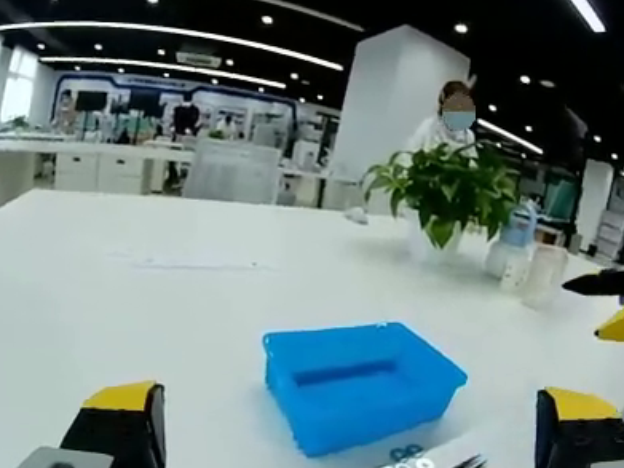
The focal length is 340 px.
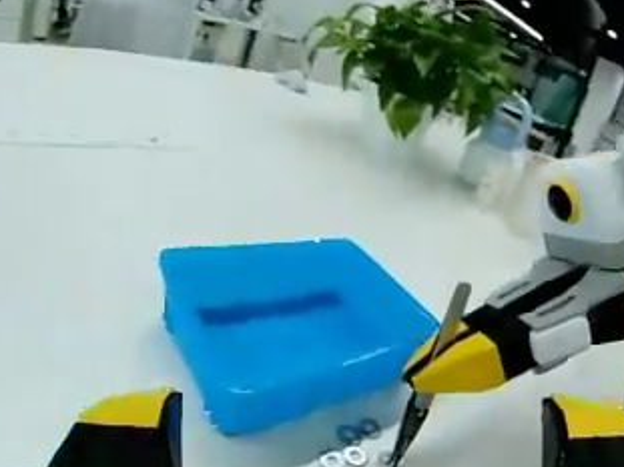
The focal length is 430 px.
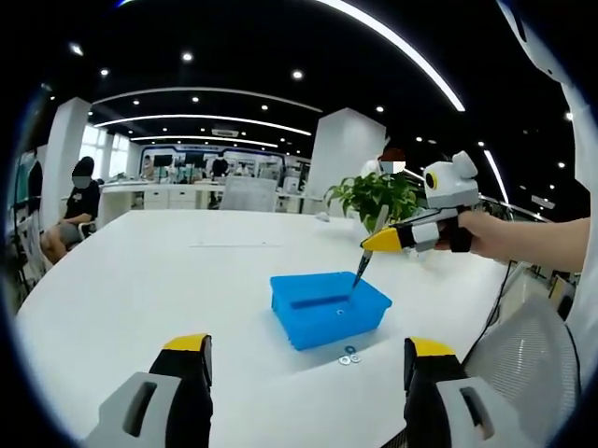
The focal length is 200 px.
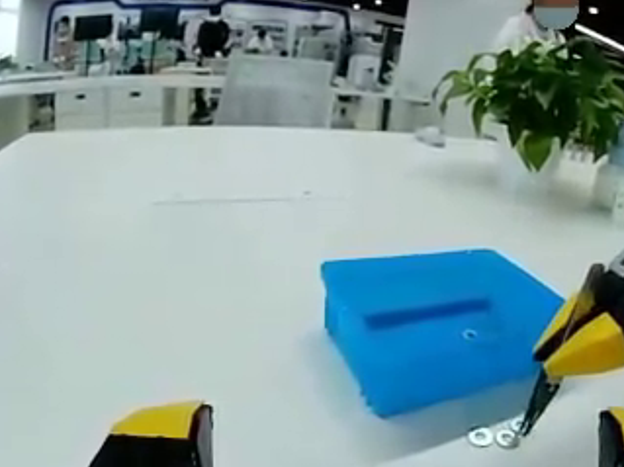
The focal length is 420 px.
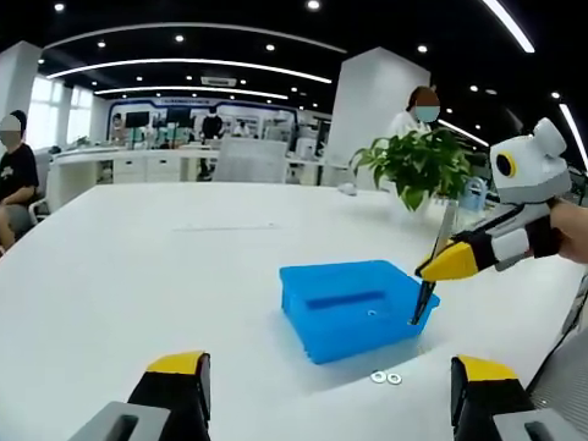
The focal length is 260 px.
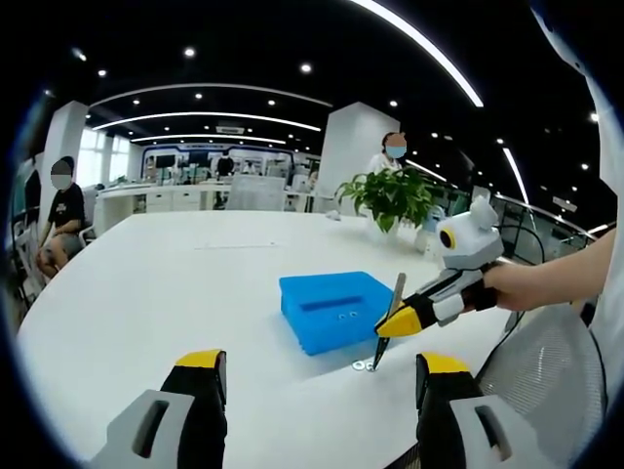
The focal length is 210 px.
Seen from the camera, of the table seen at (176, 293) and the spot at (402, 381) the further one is the table seen at (176, 293).
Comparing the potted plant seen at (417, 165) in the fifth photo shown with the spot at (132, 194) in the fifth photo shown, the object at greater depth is the spot at (132, 194) in the fifth photo shown.
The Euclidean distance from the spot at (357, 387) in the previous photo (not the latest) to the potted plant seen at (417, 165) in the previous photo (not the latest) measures 0.62 m.
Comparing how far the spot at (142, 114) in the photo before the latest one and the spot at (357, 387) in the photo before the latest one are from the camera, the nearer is the spot at (357, 387) in the photo before the latest one.
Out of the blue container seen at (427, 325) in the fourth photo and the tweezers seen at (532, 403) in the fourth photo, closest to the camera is the tweezers.
